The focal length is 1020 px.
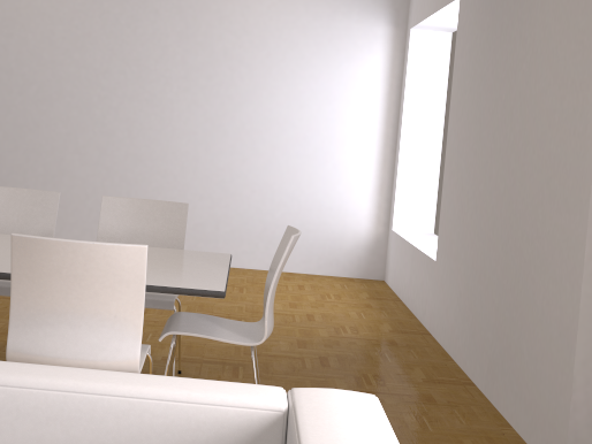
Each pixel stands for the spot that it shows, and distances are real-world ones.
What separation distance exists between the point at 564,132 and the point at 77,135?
6.18 meters

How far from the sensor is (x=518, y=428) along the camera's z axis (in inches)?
200

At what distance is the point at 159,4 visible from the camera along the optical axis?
384 inches

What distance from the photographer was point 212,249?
10002 mm

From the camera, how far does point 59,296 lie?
3.58 m

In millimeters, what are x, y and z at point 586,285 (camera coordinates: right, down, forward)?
(1203, 261, 4288)

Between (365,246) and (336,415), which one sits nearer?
(336,415)

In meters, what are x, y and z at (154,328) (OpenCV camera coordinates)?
(-0.93, 0.70, 6.76)

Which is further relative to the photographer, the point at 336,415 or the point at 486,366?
the point at 486,366

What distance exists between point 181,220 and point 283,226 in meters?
4.49

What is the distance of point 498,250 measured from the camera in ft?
18.8

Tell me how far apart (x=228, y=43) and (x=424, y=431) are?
573cm

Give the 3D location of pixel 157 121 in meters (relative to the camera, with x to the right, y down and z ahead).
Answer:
(-1.35, -0.98, 9.87)

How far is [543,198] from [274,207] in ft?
17.2

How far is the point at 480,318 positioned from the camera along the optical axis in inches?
237

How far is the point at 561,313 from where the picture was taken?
4.53 metres

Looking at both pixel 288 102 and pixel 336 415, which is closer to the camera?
pixel 336 415

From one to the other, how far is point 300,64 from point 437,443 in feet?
18.8

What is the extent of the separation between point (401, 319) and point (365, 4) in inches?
135

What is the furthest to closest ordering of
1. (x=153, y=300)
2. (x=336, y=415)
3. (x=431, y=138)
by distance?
1. (x=431, y=138)
2. (x=153, y=300)
3. (x=336, y=415)

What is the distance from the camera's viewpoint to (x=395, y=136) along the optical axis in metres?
9.98

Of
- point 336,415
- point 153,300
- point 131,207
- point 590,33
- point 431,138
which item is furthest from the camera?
point 431,138

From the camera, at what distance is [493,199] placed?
19.4 feet
